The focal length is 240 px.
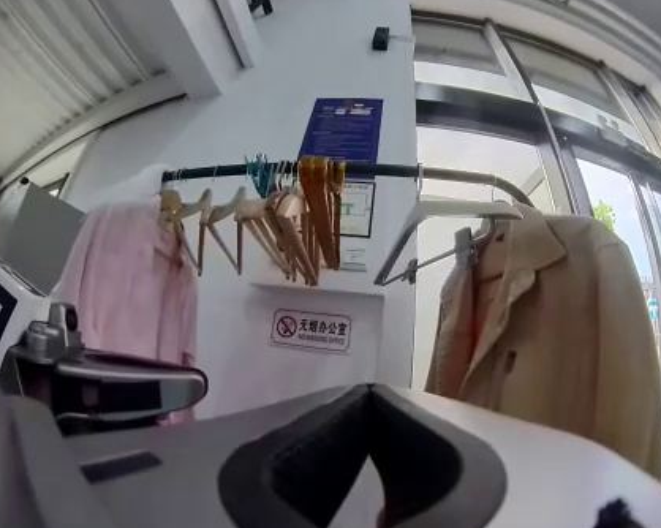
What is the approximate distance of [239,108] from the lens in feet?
3.65

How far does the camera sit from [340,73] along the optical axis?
1050 mm

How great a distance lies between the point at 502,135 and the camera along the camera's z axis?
3.892ft

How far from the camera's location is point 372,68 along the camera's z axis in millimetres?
1031

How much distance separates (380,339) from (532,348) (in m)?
0.45

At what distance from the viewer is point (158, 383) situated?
0.445 ft

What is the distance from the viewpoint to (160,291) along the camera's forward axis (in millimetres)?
533

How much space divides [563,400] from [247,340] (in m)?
0.79

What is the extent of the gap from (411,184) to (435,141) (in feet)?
2.69

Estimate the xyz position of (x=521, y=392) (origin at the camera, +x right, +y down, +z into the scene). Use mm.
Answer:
(235, 165, 221)

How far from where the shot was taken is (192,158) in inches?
42.01

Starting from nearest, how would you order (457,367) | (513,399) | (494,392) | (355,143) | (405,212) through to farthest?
(513,399), (494,392), (457,367), (405,212), (355,143)

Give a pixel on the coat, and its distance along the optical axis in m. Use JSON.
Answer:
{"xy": [555, 326], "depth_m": 0.202}

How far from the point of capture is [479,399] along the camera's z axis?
0.29 meters

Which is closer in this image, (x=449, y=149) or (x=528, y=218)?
(x=528, y=218)

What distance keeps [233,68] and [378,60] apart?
89.9cm

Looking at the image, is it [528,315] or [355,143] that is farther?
[355,143]

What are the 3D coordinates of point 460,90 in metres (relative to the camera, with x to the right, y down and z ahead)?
(0.802, -1.135, 1.204)
